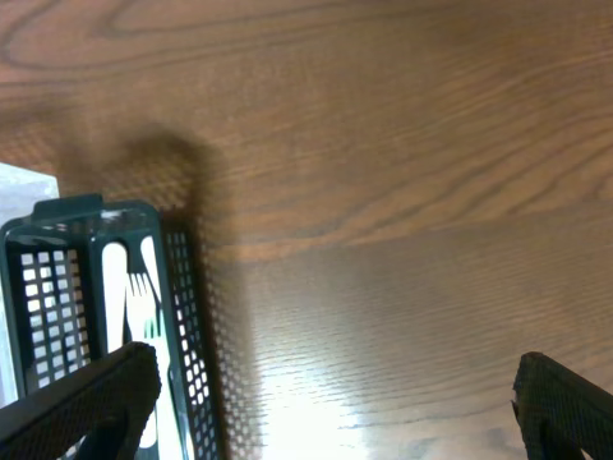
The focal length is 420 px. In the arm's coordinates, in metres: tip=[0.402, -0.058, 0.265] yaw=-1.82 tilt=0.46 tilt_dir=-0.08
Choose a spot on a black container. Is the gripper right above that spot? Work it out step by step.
Black container: pixel (51, 242)
Where the gripper would land: (360, 276)
Gap right in the image ~ -0.257 m
Gap up in the image ~ 0.028 m
Image right, in the arm's axes = (cos(yaw), sin(yaw)) = (cos(-1.82), sin(-1.82)) = (-0.247, -0.969)
Image up, in the arm's axes = (-sin(yaw), cos(yaw)) = (0.969, -0.247)
Move = gap right * image right + gap up * image up = -0.257 * (-0.247, -0.969) + 0.028 * (0.969, -0.247) = (0.091, 0.242) m
Goal = tip + move = (0.402, -0.058) + (0.091, 0.242) = (0.493, 0.184) m
Distance to move = sqrt(0.091**2 + 0.242**2) = 0.259 m
Lined up (within 0.02 m)? 0.259 >= 0.02, so no
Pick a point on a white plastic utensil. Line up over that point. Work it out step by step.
White plastic utensil: pixel (114, 253)
Where the gripper would land: (360, 276)
Gap right in the image ~ -0.227 m
Gap up in the image ~ 0.017 m
Image right, in the arm's axes = (cos(yaw), sin(yaw)) = (cos(-1.82), sin(-1.82)) = (-0.247, -0.969)
Image up, in the arm's axes = (-sin(yaw), cos(yaw)) = (0.969, -0.247)
Move = gap right * image right + gap up * image up = -0.227 * (-0.247, -0.969) + 0.017 * (0.969, -0.247) = (0.073, 0.216) m
Goal = tip + move = (0.402, -0.058) + (0.073, 0.216) = (0.475, 0.158) m
Distance to move = sqrt(0.073**2 + 0.216**2) = 0.228 m
Lined up already (within 0.02 m)? 0.228 >= 0.02, so no
